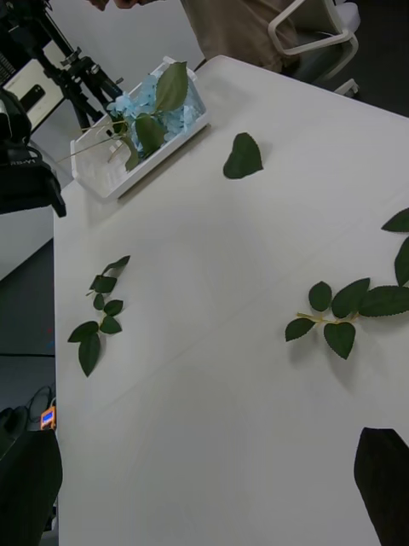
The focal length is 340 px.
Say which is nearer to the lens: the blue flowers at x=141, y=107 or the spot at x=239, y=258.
the spot at x=239, y=258
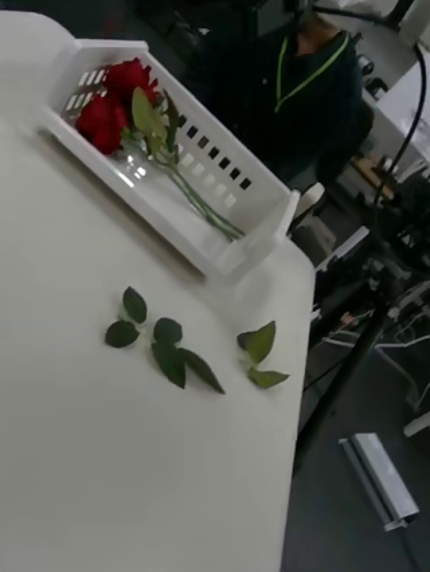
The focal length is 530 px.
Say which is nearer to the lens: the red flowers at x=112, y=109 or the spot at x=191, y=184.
the red flowers at x=112, y=109
